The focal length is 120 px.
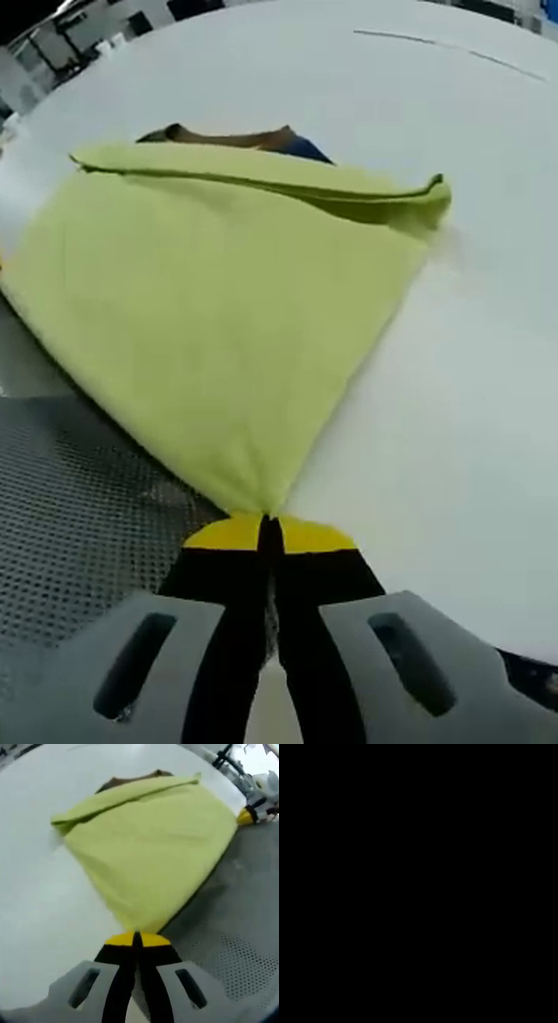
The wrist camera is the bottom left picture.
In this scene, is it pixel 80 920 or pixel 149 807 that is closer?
pixel 80 920

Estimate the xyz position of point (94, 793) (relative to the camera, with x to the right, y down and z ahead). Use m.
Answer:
(-0.070, -0.140, 0.147)

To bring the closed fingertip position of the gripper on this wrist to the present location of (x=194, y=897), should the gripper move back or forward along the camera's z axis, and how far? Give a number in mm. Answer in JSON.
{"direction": "forward", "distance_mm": 33}

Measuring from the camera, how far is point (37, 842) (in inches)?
4.52

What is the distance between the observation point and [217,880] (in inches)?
6.83

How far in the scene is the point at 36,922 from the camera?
0.10m

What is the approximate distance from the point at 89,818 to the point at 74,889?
0.09 m

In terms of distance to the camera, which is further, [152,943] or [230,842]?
[230,842]

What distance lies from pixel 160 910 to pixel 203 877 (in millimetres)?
75

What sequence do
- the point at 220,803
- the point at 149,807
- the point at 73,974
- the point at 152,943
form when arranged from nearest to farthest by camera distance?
the point at 73,974 < the point at 152,943 < the point at 149,807 < the point at 220,803

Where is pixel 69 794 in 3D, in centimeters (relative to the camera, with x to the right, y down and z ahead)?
(-11.4, -14.3, 13.7)

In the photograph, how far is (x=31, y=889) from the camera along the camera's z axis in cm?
10.4

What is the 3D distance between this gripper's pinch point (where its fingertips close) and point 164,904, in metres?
0.04

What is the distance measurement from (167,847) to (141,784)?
11.7cm

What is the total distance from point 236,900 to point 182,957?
14.4 centimetres

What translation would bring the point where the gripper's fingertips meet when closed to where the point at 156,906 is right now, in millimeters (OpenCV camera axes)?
(23, -23, 2)

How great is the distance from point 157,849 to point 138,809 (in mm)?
66

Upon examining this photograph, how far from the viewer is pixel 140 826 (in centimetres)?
14.7

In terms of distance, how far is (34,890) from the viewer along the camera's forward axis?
0.347 feet

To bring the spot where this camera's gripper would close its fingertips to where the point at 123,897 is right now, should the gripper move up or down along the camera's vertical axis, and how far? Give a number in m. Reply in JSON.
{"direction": "up", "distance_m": 0.033}

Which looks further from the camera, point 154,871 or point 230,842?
point 230,842

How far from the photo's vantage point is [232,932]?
157mm

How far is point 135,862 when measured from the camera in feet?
0.45

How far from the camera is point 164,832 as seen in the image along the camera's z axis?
0.15 meters

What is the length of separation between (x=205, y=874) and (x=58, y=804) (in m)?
0.24

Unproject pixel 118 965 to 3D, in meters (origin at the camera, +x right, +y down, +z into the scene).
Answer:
(-0.012, 0.049, 0.062)

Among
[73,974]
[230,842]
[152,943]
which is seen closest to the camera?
[73,974]
